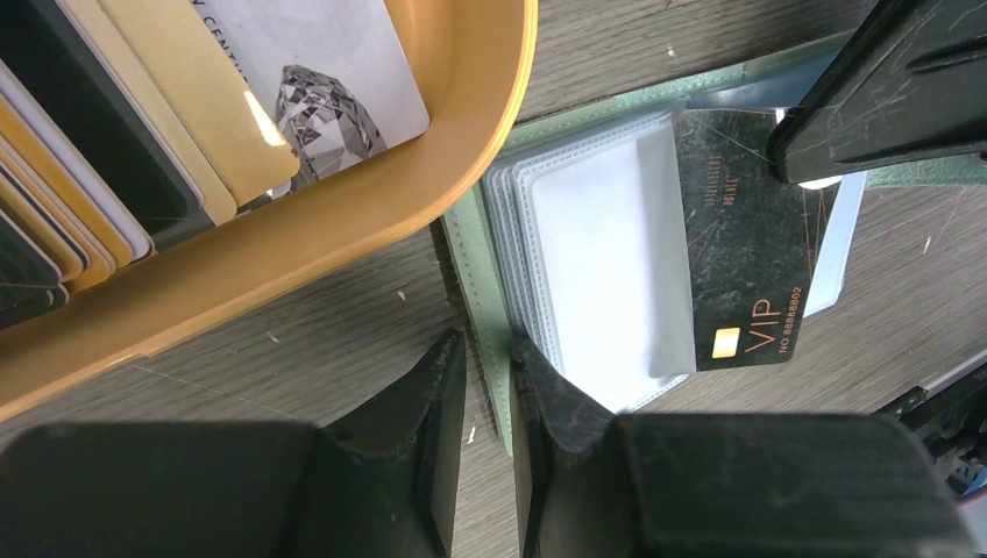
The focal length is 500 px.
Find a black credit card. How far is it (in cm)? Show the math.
Position in the image: (755, 217)
Edge pixels: (688, 241), (825, 228)
Span in pixels = √((825 - 688)² + (241 - 228)²) = 138 px
Real span ≈ 4.1 cm
Distance from the camera = focal length × real span / span in pixels = 500 × 4.1 / 138 = 14.9 cm
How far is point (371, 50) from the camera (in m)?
0.103
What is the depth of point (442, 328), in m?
0.147
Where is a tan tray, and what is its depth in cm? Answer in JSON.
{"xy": [255, 258], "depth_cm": 9.0}
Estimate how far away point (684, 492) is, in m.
0.031
